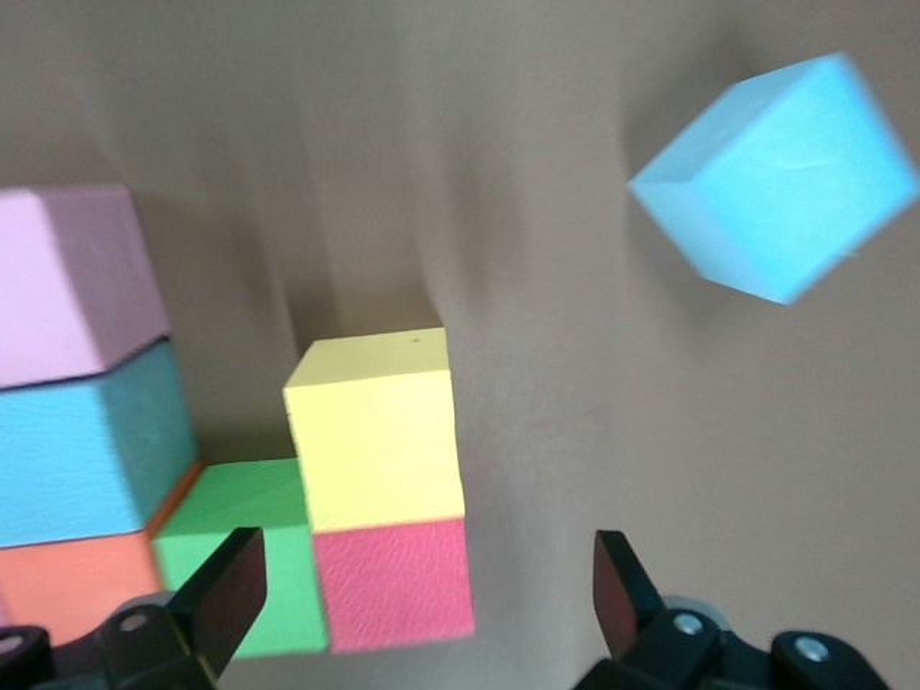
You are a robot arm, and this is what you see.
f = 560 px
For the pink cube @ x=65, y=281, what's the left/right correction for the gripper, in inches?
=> 4.8 in to the left, more or less.
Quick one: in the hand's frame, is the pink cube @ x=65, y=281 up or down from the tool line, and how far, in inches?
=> The gripper should go 3.3 in up.
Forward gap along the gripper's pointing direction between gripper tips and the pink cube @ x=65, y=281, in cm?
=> 2.7 cm ahead.
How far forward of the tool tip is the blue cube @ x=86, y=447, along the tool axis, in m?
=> It's 0.036 m.
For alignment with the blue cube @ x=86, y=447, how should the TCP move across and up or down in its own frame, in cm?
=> It's 12.5 cm to the left and 2.4 cm up.
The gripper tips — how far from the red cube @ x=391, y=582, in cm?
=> 6.3 cm away.
